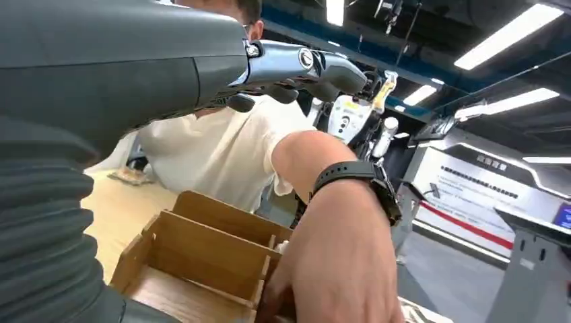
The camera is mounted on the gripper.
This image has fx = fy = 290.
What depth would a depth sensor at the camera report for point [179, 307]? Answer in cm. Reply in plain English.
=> 22.0 centimeters from the camera.
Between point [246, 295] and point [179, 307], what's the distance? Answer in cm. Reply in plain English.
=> roughly 5.4 centimeters
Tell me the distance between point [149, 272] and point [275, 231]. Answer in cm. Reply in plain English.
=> Straight line: 11.3 centimeters.
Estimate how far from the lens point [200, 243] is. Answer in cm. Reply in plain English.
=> It's 24.2 centimeters away.
